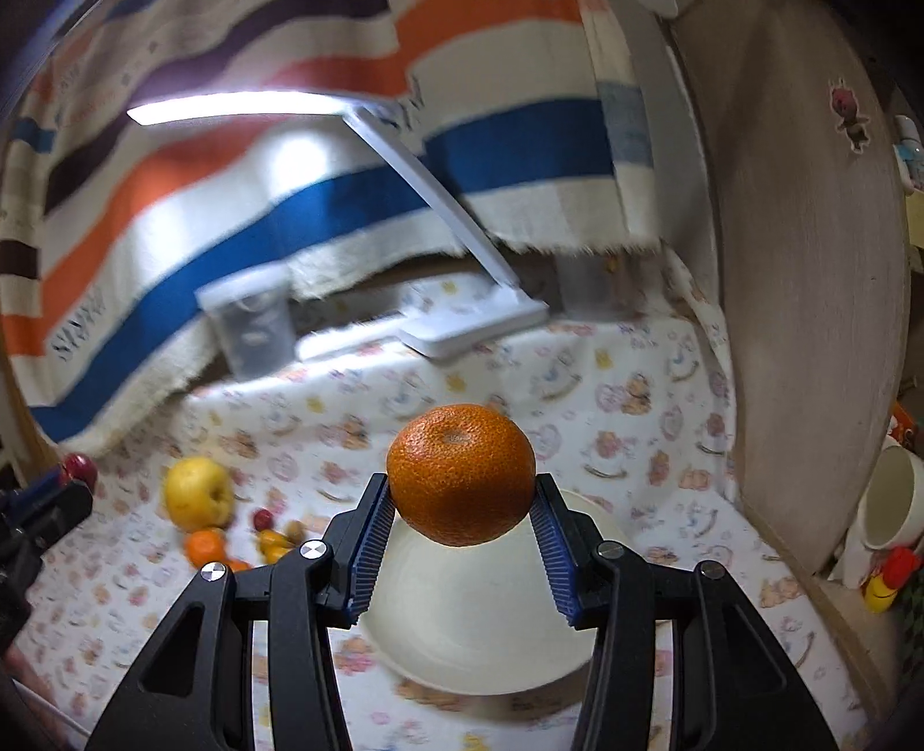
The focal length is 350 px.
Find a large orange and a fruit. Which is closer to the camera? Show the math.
Large orange: at (460, 465), depth ≈ 9.9 cm
Fruit: at (197, 483), depth ≈ 27.6 cm
Depths: 9.9 < 27.6
Closer to the camera: large orange
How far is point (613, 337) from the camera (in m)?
0.29
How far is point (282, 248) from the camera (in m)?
0.31
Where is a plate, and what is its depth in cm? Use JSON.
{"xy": [469, 621], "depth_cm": 20.1}
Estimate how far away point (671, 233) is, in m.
0.30
